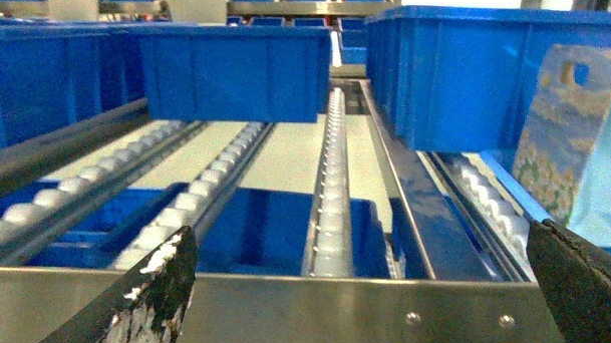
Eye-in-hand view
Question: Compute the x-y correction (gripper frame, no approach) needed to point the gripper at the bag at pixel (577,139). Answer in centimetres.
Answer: Right 18.9 cm, down 8.8 cm.

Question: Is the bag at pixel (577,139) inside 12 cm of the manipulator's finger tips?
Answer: Nope.

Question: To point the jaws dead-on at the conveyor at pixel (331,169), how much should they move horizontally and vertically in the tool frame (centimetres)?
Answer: Left 0.5 cm, down 21.7 cm.

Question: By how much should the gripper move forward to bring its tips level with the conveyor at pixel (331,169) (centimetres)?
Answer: 34.9 cm.

